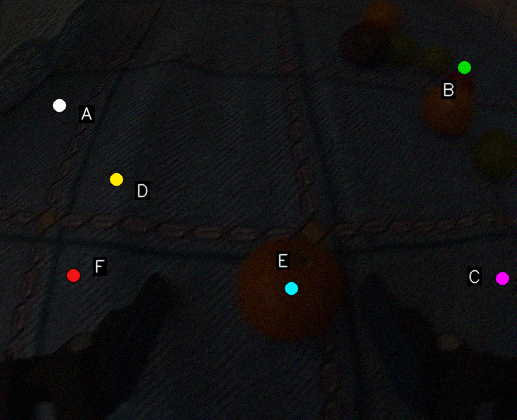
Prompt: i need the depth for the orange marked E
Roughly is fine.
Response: 10 centimeters

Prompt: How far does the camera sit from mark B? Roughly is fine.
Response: 25 centimeters

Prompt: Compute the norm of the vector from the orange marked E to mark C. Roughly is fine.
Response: 13 centimeters

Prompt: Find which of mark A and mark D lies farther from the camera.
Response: mark A

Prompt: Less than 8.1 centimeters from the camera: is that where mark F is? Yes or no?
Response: no

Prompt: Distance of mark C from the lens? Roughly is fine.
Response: 14 centimeters

